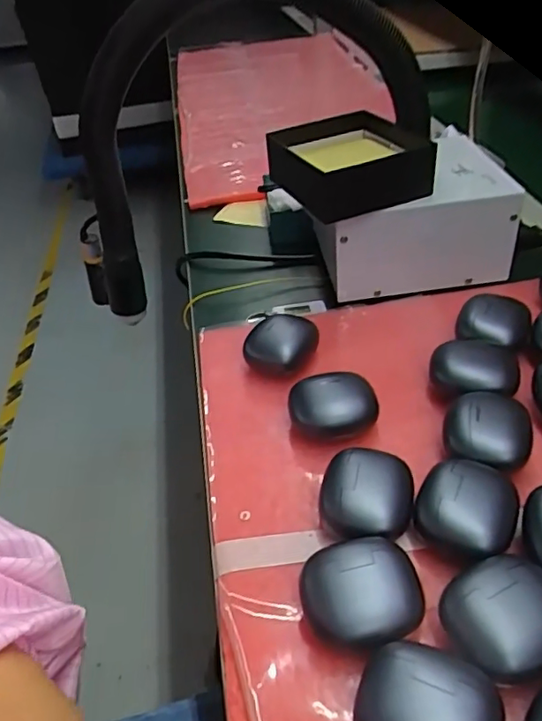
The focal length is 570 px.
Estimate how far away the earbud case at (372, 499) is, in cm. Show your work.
Opposite edges: (319, 495), (414, 495)
Real span ≈ 5.4 cm
Span in pixels = 414 - 319 = 95 px
Depth = focal length * real span / span in pixels = 570 * 5.4 / 95 = 32.4 cm
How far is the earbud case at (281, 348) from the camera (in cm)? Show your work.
Opposite edges: (243, 344), (318, 344)
Real span ≈ 5.7 cm
Span in pixels = 318 - 243 = 75 px
Depth = focal length * real span / span in pixels = 570 * 5.7 / 75 = 43.3 cm
